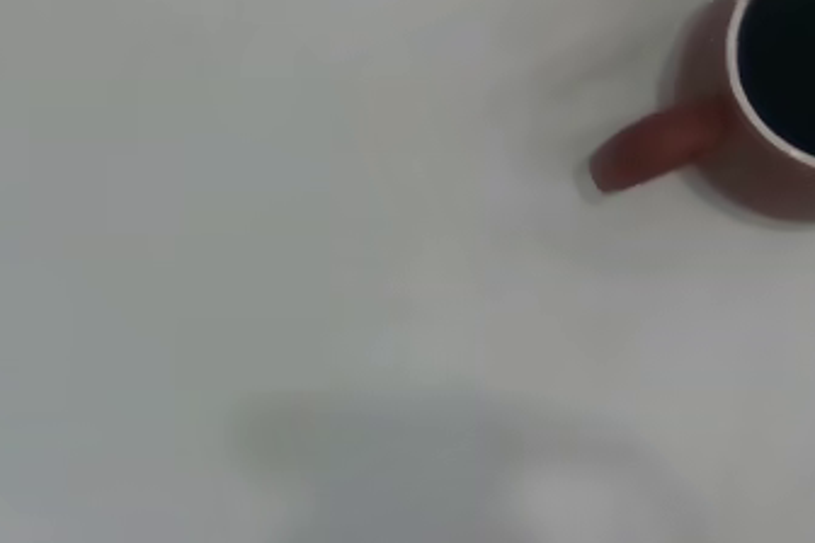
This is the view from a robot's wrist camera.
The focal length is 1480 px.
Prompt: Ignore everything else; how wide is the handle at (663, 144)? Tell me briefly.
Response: That'd be about 0.8 inches.

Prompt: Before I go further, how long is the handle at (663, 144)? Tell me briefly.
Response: Approximately 2.0 inches.

